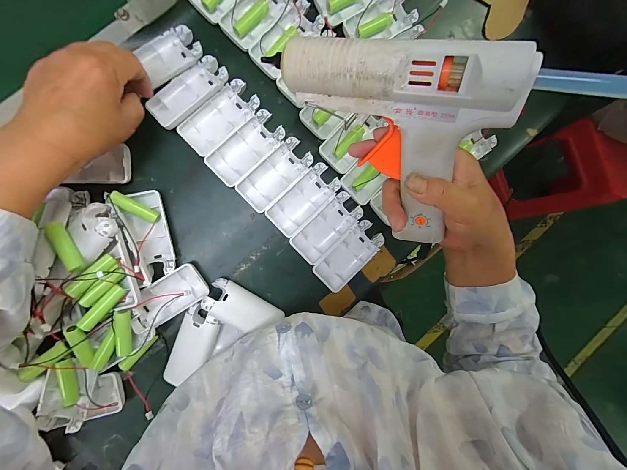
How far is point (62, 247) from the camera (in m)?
0.26
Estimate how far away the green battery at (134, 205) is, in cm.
31.2
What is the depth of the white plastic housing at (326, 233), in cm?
35.5
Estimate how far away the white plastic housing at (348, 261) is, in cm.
36.1
